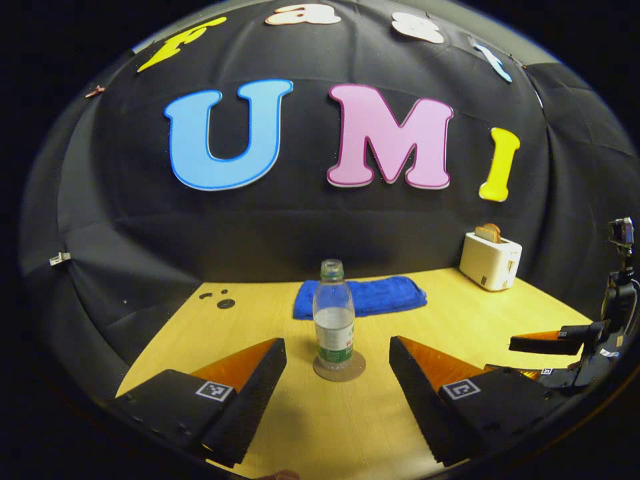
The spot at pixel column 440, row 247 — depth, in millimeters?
607 millimeters.
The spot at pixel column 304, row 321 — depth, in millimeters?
465 millimeters.
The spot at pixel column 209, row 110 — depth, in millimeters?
382 millimeters.
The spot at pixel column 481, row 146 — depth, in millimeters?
474 millimeters.
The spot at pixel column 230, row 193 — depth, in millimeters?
491 millimeters.
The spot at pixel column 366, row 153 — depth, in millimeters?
468 millimeters.
